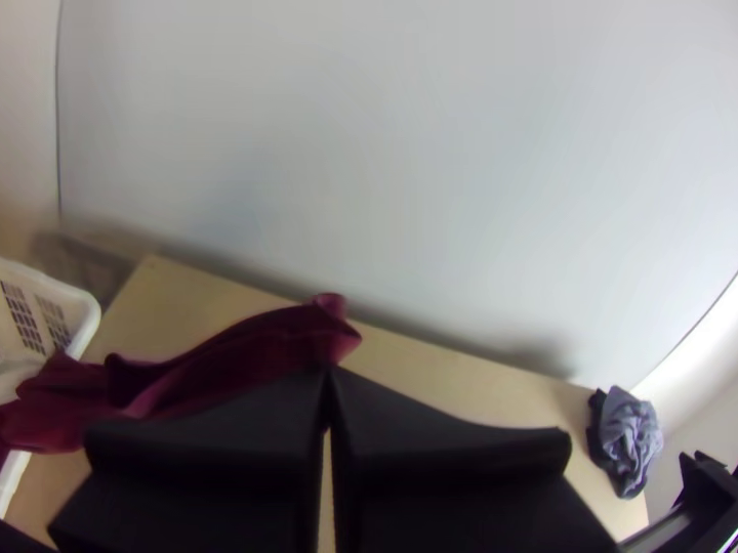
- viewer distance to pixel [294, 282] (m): 0.73
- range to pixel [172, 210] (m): 0.63
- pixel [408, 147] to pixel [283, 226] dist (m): 0.27
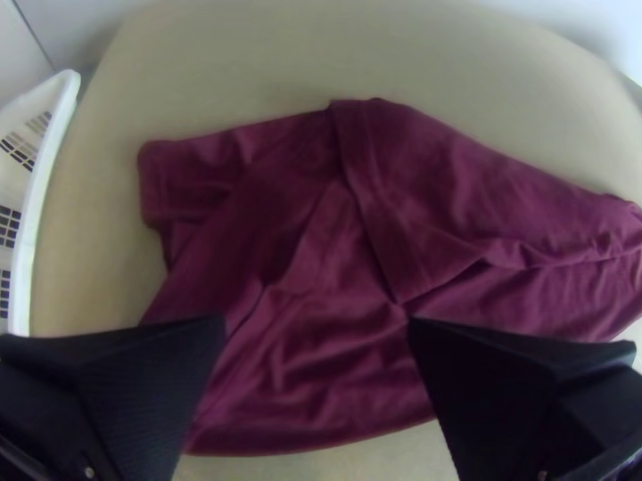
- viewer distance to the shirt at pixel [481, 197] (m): 0.20
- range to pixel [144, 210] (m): 0.21
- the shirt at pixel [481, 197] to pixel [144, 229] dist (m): 0.26
